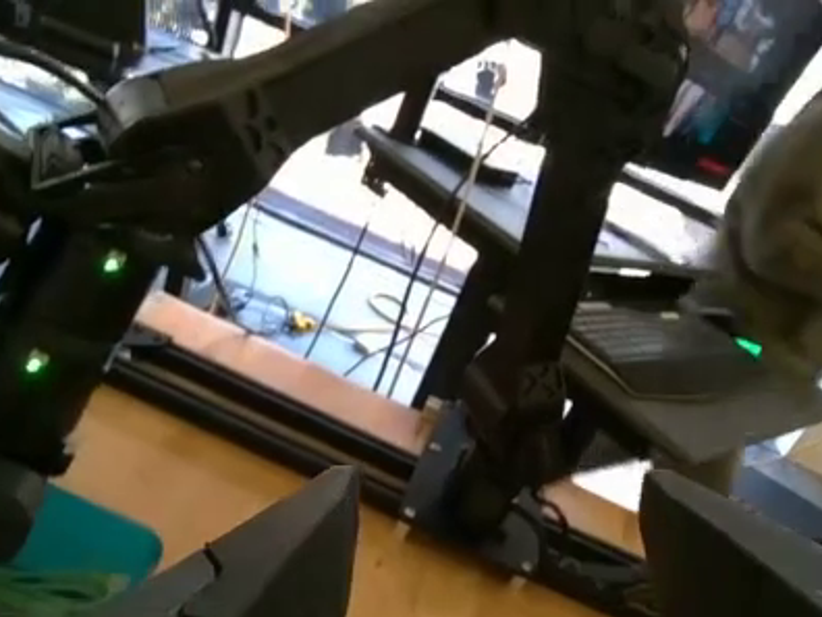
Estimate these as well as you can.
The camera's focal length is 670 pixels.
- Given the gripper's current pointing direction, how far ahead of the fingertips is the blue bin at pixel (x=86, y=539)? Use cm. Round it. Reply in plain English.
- Along the tool axis, the blue bin at pixel (x=86, y=539) sits beyond the tool tip by 24 cm.
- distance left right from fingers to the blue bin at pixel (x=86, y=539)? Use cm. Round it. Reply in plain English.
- With respect to the gripper tips, the lateral displacement of the blue bin at pixel (x=86, y=539) is 22 cm to the left.
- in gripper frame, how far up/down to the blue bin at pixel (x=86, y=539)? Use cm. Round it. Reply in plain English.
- For the arm to point straight at the blue bin at pixel (x=86, y=539), its up/down shift in the tool frame is 16 cm down.
